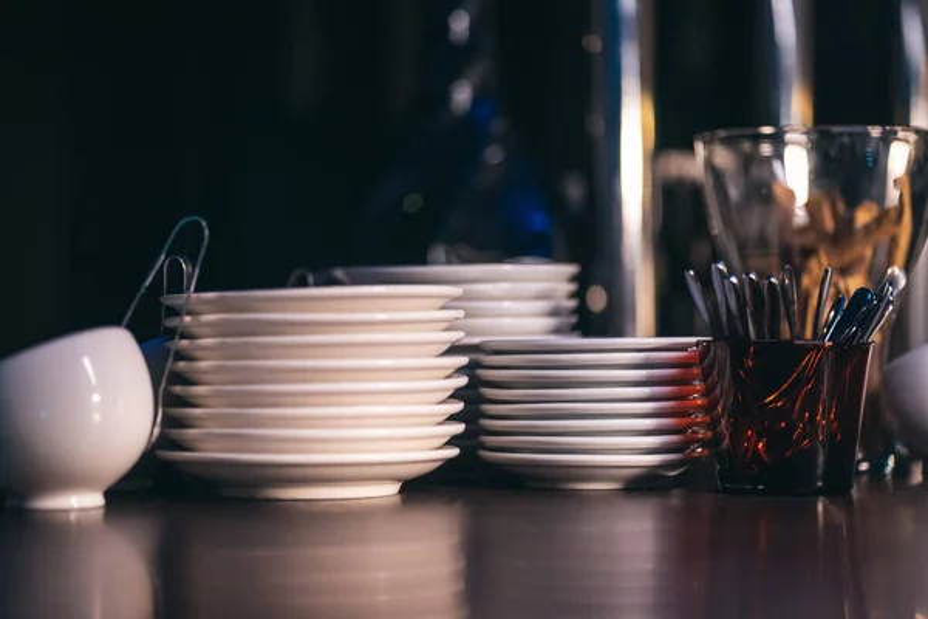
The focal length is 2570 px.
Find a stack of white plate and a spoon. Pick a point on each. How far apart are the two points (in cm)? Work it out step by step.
Stack of white plate: at (314, 389), depth ≈ 128.0 cm
Spoon: at (791, 300), depth ≈ 132.7 cm
Gap in the image plane ≈ 24.7 cm
Depth gap = 132.7 - 128.0 = 4.7 cm
Total distance = sqrt(gap in the image plane^2 + depth gap^2) = sqrt(24.7^2 + 4.7^2) = 25.1 cm
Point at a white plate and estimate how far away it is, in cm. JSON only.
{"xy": [310, 472], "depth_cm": 129.1}
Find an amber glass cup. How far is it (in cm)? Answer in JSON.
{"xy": [786, 413], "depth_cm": 130.9}
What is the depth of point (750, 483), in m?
1.336
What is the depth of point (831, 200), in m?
1.433
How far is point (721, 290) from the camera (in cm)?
133.3
